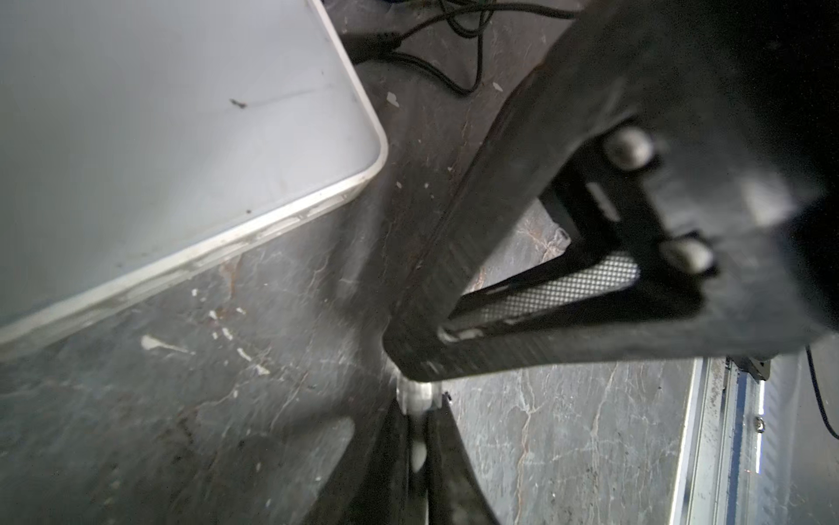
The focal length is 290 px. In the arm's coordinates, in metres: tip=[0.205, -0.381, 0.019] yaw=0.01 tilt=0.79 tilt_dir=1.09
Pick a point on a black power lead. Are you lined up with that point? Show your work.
Black power lead: pixel (368, 46)
Going straight down, the gripper lands at: (415, 418)
Gap right in the picture ≈ -0.023 m
Gap up in the picture ≈ 0.112 m
Picture right, in the arm's axes = (cos(yaw), sin(yaw)) = (cos(0.01), sin(0.01)) = (1.000, 0.010)
Picture up, in the arm's axes = (-sin(yaw), cos(yaw)) = (-0.010, 1.000)
Move = gap right × picture right + gap up × picture up = -0.023 × (1.000, 0.010) + 0.112 × (-0.010, 1.000) = (-0.024, 0.112) m
Target = tip + move = (0.205, -0.381) + (-0.024, 0.112) = (0.181, -0.269) m
Length of the move = √((-0.024)² + 0.112²) = 0.115 m
Lined up (within 0.02 m)? 0.115 ≥ 0.02, so no
